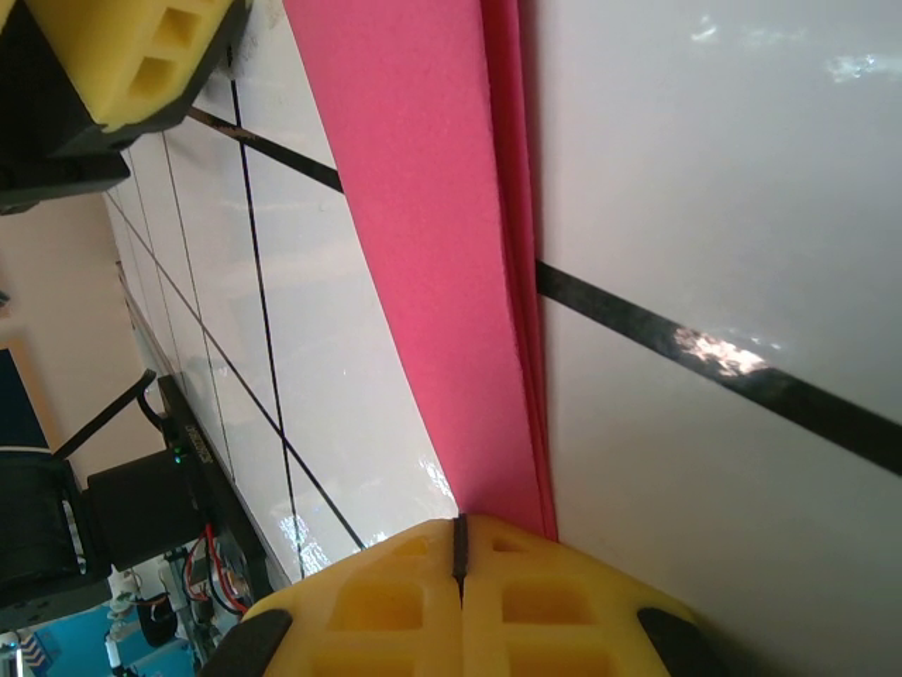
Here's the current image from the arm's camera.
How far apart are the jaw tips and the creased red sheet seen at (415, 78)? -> 2.8 inches
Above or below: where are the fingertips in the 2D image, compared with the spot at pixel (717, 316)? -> below
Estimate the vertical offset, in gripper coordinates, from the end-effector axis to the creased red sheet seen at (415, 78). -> 2.8 inches up
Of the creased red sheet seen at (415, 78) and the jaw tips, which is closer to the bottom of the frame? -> the jaw tips
